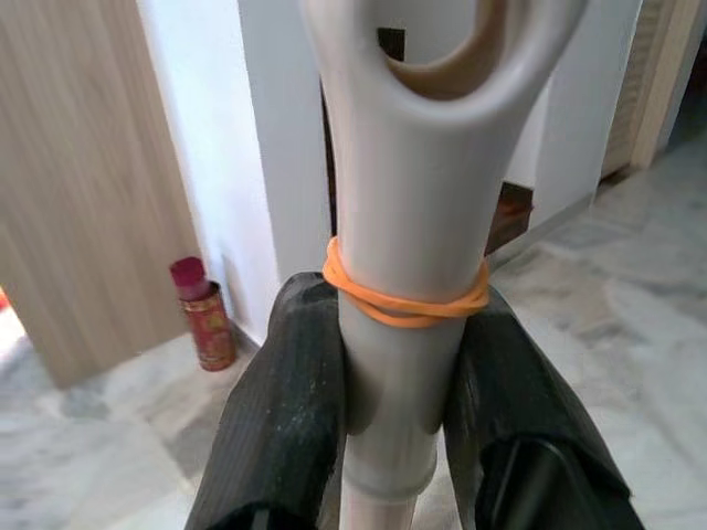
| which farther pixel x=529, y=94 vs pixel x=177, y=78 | Pixel x=177, y=78. |
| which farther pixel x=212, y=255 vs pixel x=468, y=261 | Pixel x=212, y=255. |
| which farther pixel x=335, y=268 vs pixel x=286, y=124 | Pixel x=286, y=124. |
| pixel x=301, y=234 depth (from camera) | 0.934 m. |
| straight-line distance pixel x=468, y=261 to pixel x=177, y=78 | 1.039 m. |
